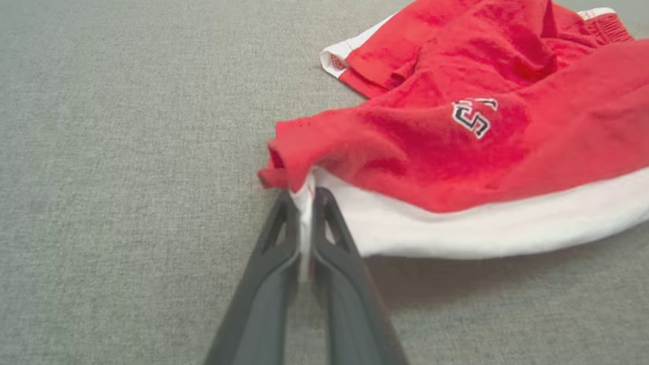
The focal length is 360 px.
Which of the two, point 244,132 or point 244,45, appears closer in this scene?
point 244,132

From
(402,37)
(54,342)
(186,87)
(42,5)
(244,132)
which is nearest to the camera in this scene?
(54,342)

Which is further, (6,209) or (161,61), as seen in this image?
(161,61)

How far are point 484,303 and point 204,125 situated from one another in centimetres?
16.8

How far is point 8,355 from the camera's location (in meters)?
0.12

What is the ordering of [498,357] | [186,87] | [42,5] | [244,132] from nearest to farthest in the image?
1. [498,357]
2. [244,132]
3. [186,87]
4. [42,5]

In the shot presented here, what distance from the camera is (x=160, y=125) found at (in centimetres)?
19.8

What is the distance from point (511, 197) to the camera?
159 millimetres

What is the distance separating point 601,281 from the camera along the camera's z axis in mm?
177

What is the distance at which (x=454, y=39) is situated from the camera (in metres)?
0.22

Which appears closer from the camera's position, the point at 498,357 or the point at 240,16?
the point at 498,357

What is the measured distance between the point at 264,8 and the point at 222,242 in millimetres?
259

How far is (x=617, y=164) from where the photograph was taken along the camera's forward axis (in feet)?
0.58

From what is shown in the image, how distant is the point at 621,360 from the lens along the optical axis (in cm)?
15.8

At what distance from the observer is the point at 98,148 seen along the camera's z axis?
7.13 inches

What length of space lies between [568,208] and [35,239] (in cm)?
23.4

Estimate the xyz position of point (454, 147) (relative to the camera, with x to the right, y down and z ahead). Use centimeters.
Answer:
(5.5, -1.5, 15.7)

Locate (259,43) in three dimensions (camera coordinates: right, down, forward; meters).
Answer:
(-0.052, -0.110, 0.275)

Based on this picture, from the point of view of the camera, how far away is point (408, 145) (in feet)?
0.49

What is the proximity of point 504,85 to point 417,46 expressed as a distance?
0.07 meters

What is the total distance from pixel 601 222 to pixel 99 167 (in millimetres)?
235

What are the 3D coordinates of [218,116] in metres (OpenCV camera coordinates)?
(-0.064, -0.040, 0.209)

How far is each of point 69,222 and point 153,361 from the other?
0.253 feet
